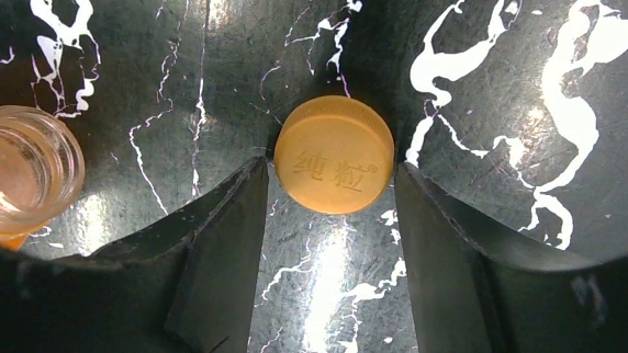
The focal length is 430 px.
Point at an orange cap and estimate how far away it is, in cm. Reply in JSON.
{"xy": [334, 150], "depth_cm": 13.4}
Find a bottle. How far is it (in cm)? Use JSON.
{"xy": [29, 155], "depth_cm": 14.6}
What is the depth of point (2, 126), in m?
0.144
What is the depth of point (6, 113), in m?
0.148
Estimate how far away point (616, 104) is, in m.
0.133
